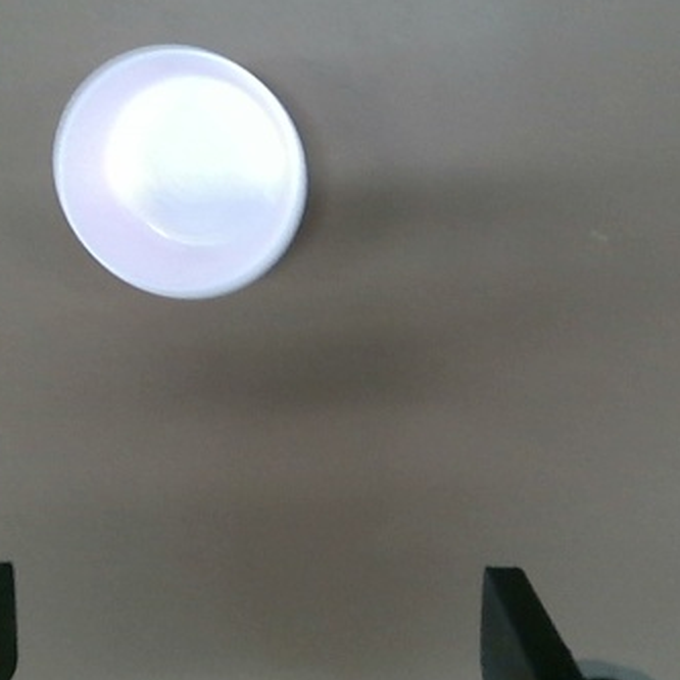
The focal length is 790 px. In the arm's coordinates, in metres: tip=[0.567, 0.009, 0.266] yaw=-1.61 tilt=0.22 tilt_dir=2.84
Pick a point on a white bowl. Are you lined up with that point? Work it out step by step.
White bowl: pixel (180, 160)
Spot straight below the gripper: (312, 246)
Offset right in the picture ≈ -0.068 m
Offset up in the picture ≈ 0.047 m
Picture right, in the arm's axes = (cos(yaw), sin(yaw)) = (cos(-1.61), sin(-1.61)) = (-0.039, -0.999)
Picture up, in the arm's axes = (-sin(yaw), cos(yaw)) = (0.999, -0.039)
Move = offset right · picture right + offset up · picture up = -0.068 · (-0.039, -0.999) + 0.047 · (0.999, -0.039) = (0.050, 0.066) m
Target = tip + move = (0.567, 0.009) + (0.050, 0.066) = (0.617, 0.075) m
Distance to move = √(0.050² + 0.066²) = 0.083 m
Lined up (within 0.02 m)? 0.083 ≥ 0.02, so no
